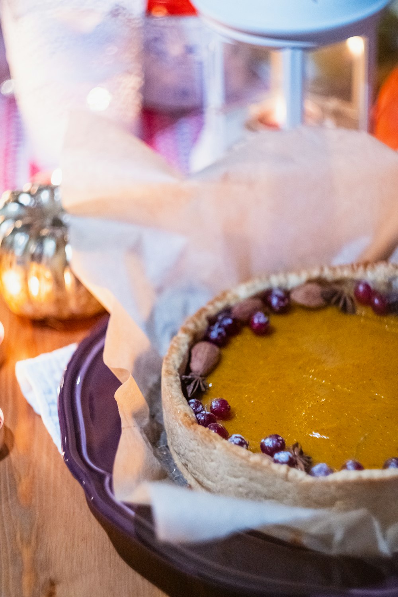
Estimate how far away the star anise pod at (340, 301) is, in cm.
93.0
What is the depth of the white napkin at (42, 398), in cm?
90.3
